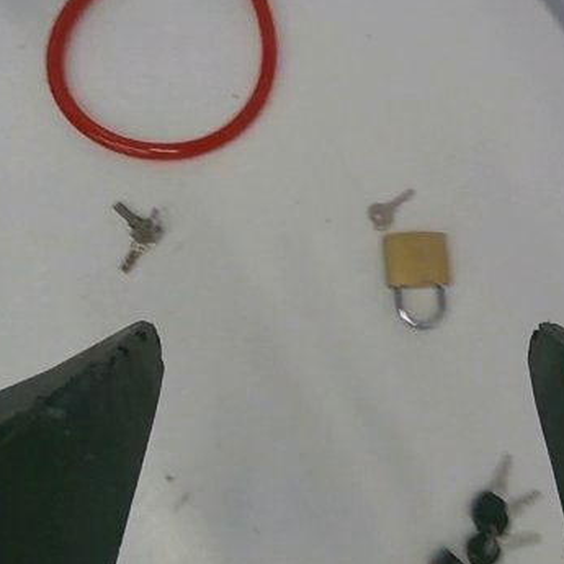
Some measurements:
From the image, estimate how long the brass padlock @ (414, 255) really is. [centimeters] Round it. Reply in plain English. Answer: Along its longest axis, the brass padlock @ (414, 255) measures 7 cm.
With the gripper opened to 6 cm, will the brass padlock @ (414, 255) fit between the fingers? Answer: Yes
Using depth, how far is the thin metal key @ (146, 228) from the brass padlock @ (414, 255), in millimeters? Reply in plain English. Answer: distance from the thin metal key @ (146, 228) to the brass padlock @ (414, 255) is roughly 192 mm
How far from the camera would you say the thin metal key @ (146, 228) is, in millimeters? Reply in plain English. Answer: The depth of the thin metal key @ (146, 228) is 447 mm.
